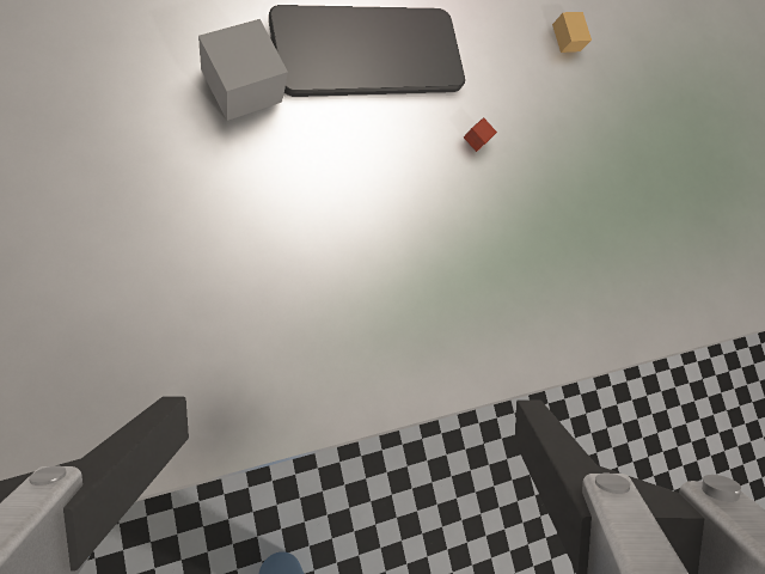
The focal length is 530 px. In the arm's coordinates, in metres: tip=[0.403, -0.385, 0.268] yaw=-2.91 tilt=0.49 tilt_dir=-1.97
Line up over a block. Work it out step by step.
Block: pixel (243, 68)
Going straight down, the gripper lands at: (266, 404)
Offset right in the picture ≈ -0.030 m
Offset up in the picture ≈ 0.223 m
Picture right, in the arm's axes = (cos(yaw), sin(yaw)) = (cos(-2.91), sin(-2.91)) = (-0.973, -0.230)
Picture up, in the arm's axes = (-sin(yaw), cos(yaw)) = (0.230, -0.973)
Move = offset right × picture right + offset up × picture up = -0.030 × (-0.973, -0.230) + 0.223 × (0.230, -0.973) = (0.080, -0.210) m
Target = tip + move = (0.403, -0.385) + (0.080, -0.210) = (0.483, -0.595) m
Length of the move = √(0.080² + (-0.210)²) = 0.225 m
Already lined up (within 0.02 m)? 0.225 ≥ 0.02, so no
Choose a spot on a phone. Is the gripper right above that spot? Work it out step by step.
Phone: pixel (366, 50)
Going straight down, the gripper lands at: (266, 404)
Offset right in the picture ≈ 0.063 m
Offset up in the picture ≈ 0.277 m
Picture right, in the arm's axes = (cos(yaw), sin(yaw)) = (cos(-2.91), sin(-2.91)) = (-0.973, -0.230)
Picture up, in the arm's axes = (-sin(yaw), cos(yaw)) = (0.230, -0.973)
Move = offset right × picture right + offset up × picture up = 0.063 × (-0.973, -0.230) + 0.277 × (0.230, -0.973) = (0.002, -0.284) m
Target = tip + move = (0.403, -0.385) + (0.002, -0.284) = (0.405, -0.669) m
Length of the move = √(0.002² + (-0.284)²) = 0.284 m
Lined up (within 0.02 m)? 0.284 ≥ 0.02, so no
